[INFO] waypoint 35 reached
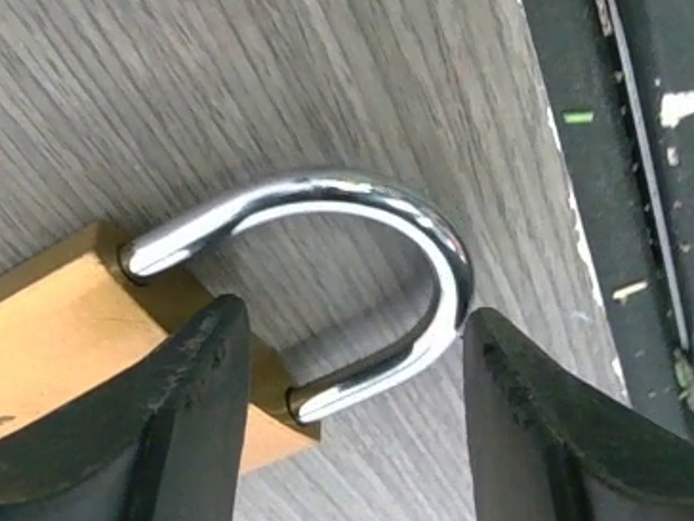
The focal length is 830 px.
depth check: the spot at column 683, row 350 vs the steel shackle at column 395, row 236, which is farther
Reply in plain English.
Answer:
Between the steel shackle at column 395, row 236 and the spot at column 683, row 350, the one that lies farther from the camera is the spot at column 683, row 350.
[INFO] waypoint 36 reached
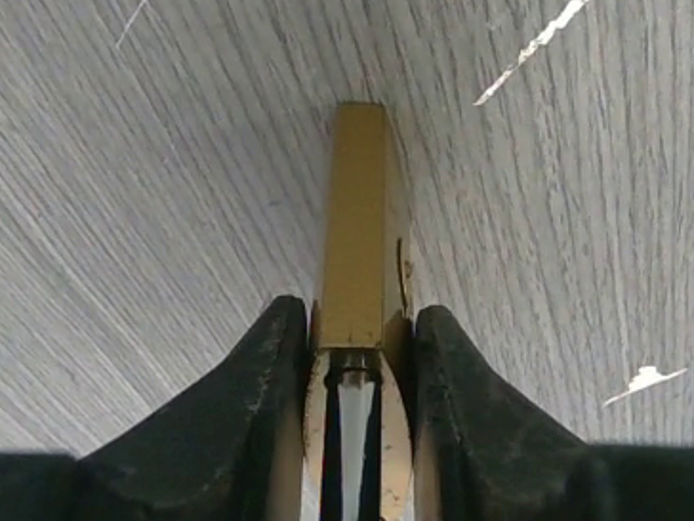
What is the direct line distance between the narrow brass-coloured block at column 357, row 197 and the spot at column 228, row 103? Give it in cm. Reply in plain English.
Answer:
The narrow brass-coloured block at column 357, row 197 and the spot at column 228, row 103 are 3.2 centimeters apart.
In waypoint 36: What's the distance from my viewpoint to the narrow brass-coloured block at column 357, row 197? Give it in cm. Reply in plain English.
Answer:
Seen from the camera, the narrow brass-coloured block at column 357, row 197 lies at a depth of 13.0 centimeters.
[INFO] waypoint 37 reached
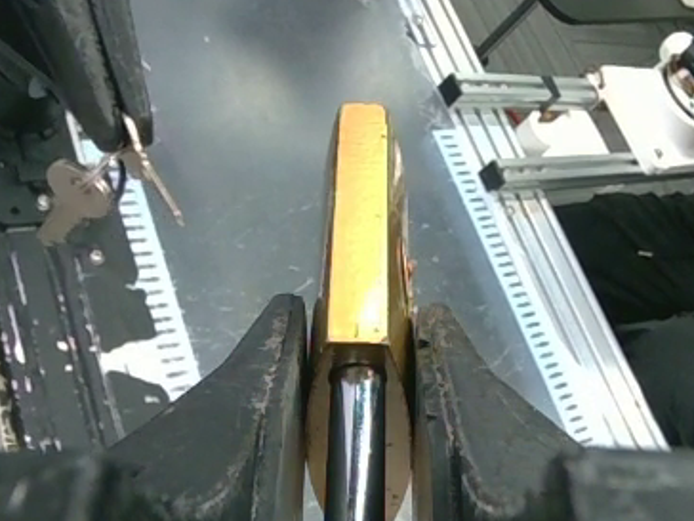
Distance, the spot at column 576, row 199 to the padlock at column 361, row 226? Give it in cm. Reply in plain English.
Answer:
The spot at column 576, row 199 and the padlock at column 361, row 226 sit about 103.9 centimeters from each other.
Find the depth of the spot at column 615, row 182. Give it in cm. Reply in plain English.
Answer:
From the viewpoint of this photo, the spot at column 615, row 182 is 98.8 centimeters away.
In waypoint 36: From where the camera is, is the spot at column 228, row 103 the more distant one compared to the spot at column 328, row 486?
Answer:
Yes
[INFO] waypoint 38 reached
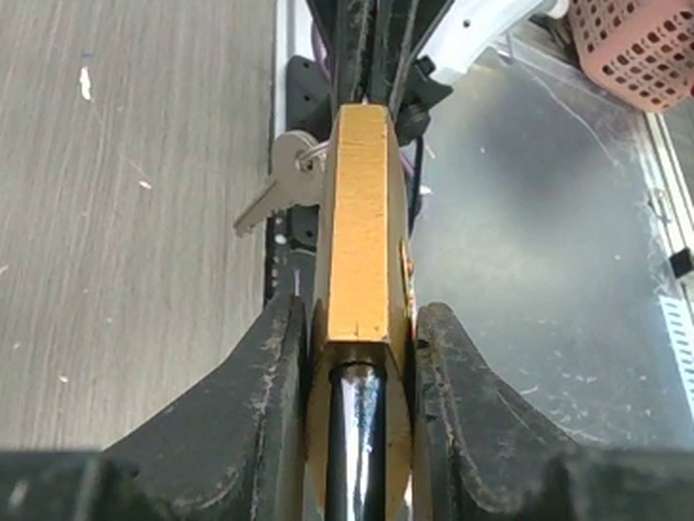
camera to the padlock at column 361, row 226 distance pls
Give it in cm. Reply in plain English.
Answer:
The image puts the padlock at column 361, row 226 at a depth of 12.7 centimeters.
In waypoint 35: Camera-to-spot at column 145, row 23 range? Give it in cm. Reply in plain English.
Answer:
The z-distance from the camera to the spot at column 145, row 23 is 11.9 centimeters.
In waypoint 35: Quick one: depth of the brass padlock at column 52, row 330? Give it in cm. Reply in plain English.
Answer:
The z-distance from the camera to the brass padlock at column 52, row 330 is 14.2 centimeters.
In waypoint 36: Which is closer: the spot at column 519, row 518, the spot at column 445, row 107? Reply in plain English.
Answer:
The spot at column 519, row 518 and the spot at column 445, row 107 differ in depth, and the closer of them is the spot at column 519, row 518.
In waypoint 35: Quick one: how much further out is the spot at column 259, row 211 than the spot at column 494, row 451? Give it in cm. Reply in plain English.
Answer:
The offset in depth of the spot at column 259, row 211 relative to the spot at column 494, row 451 is 2.3 centimeters.
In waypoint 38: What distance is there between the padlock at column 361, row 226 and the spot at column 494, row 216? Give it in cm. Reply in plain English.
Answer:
A string stretched from the padlock at column 361, row 226 to the spot at column 494, row 216 would measure 68.1 centimeters.
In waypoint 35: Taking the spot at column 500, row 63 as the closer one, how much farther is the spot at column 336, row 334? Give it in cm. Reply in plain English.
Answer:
Relative to the camera, the spot at column 336, row 334 is deeper than the spot at column 500, row 63 by 4.4 centimeters.
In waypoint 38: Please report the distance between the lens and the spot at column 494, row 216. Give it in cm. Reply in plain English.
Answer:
Relative to the camera, the spot at column 494, row 216 sits at a depth of 79.2 centimeters.
